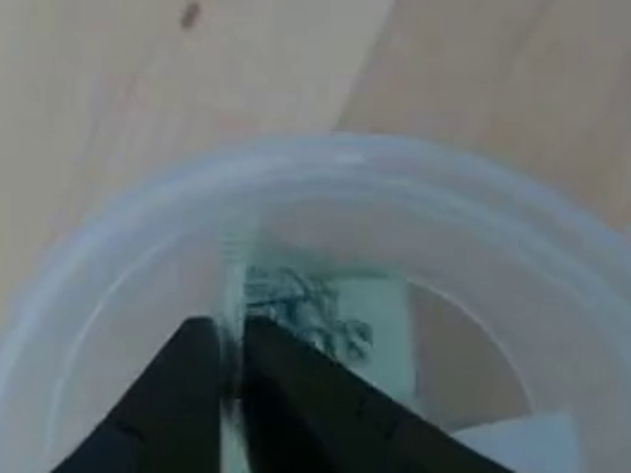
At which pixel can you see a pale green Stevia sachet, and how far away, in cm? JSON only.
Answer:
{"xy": [333, 323], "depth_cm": 15.3}

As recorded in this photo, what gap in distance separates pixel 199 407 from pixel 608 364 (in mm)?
93

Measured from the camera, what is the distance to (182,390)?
0.262 feet

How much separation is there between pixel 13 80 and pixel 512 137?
0.104 metres

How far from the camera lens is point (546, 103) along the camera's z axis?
148mm

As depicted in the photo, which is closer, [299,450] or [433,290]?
[299,450]

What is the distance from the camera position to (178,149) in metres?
0.157

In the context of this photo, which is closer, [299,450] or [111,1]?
[299,450]

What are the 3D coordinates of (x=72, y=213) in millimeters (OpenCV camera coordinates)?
(-52, -5, 161)

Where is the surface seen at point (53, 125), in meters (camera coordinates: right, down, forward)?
(-0.057, -0.024, 0.161)

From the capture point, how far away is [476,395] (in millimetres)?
150

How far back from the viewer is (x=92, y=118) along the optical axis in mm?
160

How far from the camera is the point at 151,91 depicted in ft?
0.519

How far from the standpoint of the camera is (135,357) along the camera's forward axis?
0.159 m

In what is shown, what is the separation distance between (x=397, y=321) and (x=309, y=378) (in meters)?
0.067

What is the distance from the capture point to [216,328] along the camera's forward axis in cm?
10.4
